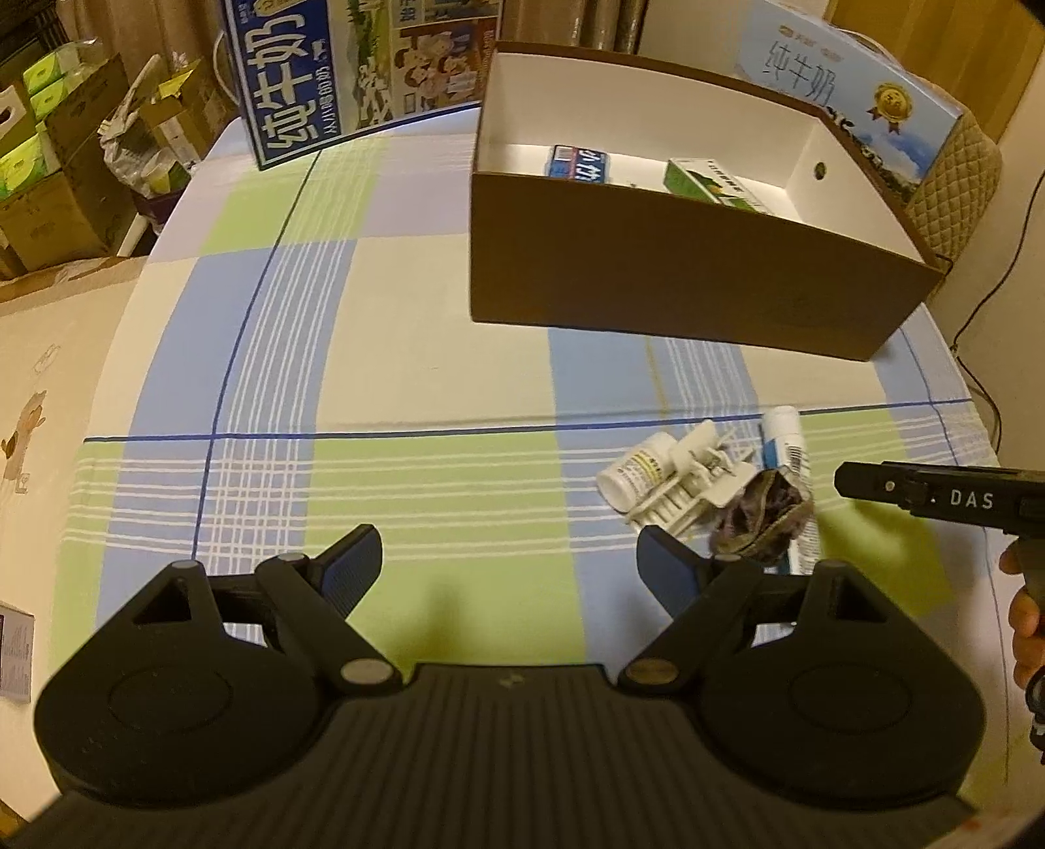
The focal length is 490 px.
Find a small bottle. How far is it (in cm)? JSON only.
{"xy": [626, 482], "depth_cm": 25.3}
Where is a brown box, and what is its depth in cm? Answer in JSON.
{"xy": [825, 275], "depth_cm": 26.1}
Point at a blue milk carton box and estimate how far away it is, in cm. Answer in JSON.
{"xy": [324, 72], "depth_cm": 35.3}
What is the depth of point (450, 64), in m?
0.417
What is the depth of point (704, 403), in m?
0.309
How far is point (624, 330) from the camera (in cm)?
32.9
